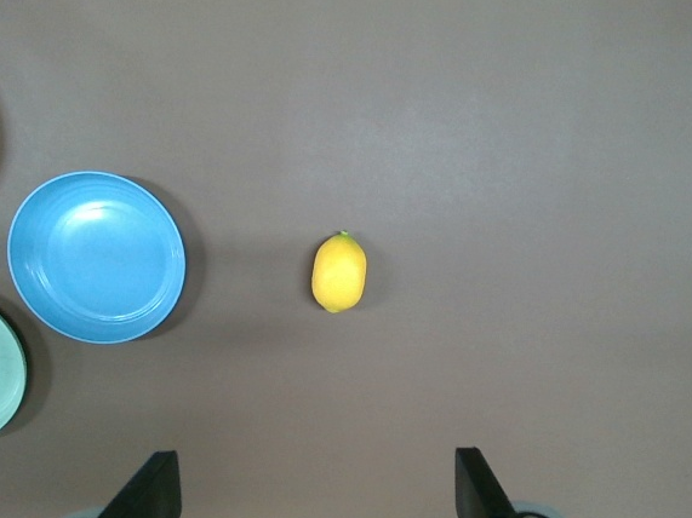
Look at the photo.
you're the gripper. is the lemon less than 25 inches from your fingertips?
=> yes
